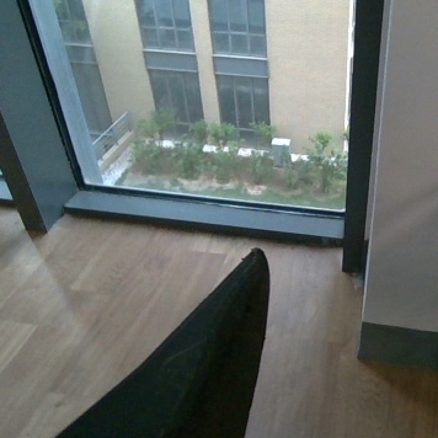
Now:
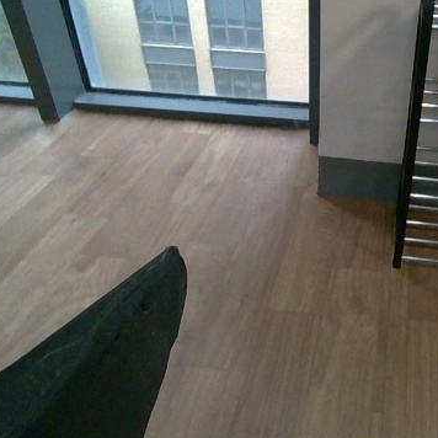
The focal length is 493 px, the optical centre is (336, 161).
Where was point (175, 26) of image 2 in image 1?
[177, 31]
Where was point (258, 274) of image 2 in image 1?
hidden
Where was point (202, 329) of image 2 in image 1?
hidden
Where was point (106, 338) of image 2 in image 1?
on the gripper
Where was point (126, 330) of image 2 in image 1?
on the gripper
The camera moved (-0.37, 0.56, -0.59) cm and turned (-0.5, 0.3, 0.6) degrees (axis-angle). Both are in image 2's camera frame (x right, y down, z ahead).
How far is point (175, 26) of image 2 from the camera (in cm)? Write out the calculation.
In image 1: (177, 31)
Lens distortion: small
Corrected for the turn = (177, 31) rotated by (0.5, -0.3, -0.6) degrees = (172, 28)
Shift in x = 172 - 175 = -3 px, too small to triangulate
Estimated depth: about 148.3 cm
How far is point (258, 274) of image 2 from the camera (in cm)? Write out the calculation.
In image 1: hidden, so can't triangulate
Estimated depth: about 99.1 cm
